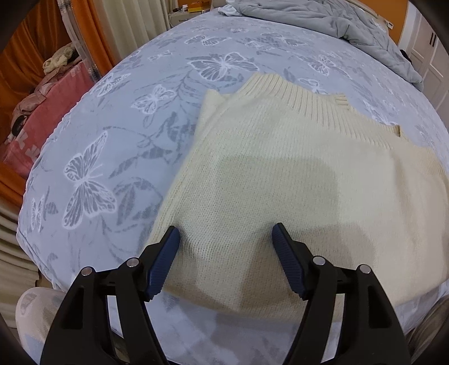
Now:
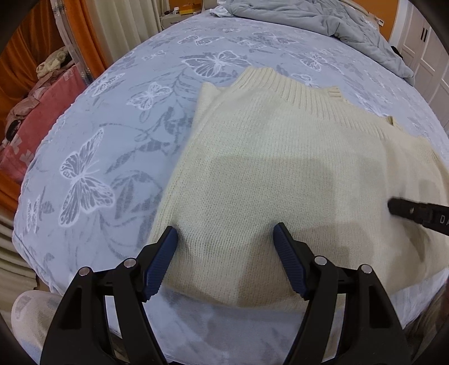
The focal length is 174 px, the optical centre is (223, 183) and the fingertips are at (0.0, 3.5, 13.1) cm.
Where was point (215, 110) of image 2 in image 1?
[220, 117]
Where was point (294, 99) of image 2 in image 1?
[300, 107]
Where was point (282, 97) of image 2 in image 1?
[288, 105]
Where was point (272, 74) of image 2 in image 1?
[279, 80]
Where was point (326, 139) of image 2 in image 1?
[330, 149]
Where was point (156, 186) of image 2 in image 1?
[157, 194]
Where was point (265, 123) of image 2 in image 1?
[269, 132]
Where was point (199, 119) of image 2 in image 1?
[202, 127]
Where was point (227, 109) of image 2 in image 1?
[232, 116]
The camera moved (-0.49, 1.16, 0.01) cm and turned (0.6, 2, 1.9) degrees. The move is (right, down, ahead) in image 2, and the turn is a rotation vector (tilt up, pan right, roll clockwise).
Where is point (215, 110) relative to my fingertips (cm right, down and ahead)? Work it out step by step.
Same point in image 1: (220, 117)
Lens distortion: too large to triangulate
Depth ≈ 15.0 cm
Right of the camera ≈ -0.8 cm
Down from the camera ≈ -6.7 cm
Offset = (right, down, depth) - fingertips = (-0.8, -6.7, 15.0) - (0.0, 3.5, 13.1) = (-0.8, -10.2, 1.9) cm
Between the fingers? no
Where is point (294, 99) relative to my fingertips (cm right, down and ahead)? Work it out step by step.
Same point in image 1: (300, 107)
Lens distortion: too large to triangulate
Depth ≈ 16.9 cm
Right of the camera ≈ 8.0 cm
Down from the camera ≈ -9.5 cm
Offset = (right, down, depth) - fingertips = (8.0, -9.5, 16.9) - (0.0, 3.5, 13.1) = (8.0, -13.0, 3.8) cm
Between the fingers? no
